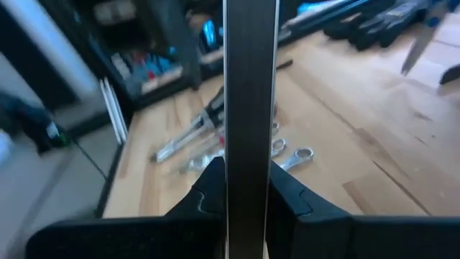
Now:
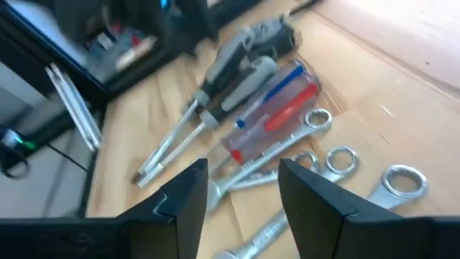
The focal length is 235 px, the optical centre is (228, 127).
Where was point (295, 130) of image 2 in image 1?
hidden
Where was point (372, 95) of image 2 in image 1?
[303, 117]
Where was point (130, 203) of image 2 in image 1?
[149, 172]
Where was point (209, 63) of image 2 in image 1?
[213, 94]
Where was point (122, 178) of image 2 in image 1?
[143, 158]
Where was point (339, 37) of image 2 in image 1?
[294, 86]
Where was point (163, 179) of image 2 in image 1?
[174, 157]
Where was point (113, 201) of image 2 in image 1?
[136, 172]
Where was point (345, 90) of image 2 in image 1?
[290, 113]
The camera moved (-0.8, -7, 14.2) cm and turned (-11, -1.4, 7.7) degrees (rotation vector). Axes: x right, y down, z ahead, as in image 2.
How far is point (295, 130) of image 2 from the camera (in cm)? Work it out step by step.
Match in image 1: hidden, so can't triangulate
Depth ≈ 20.4 cm
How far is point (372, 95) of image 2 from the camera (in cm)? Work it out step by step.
Match in image 1: (303, 117)
Lens distortion: small
Without the rotation = (303, 117) rotated by (11, 1.4, -7.7) degrees = (307, 60)
Shift in x = 307 - 372 = -65 px
Pixels from centre = 307 - 228 = 79 px
Depth = (focal length · move right - pixels from centre · move ahead) / shift = (235 · (-0.8) - 79 · 14.2) / (-65) = (-188 - 1121.8) / (-65) = -1309.8 / (-65) = 20.2 cm
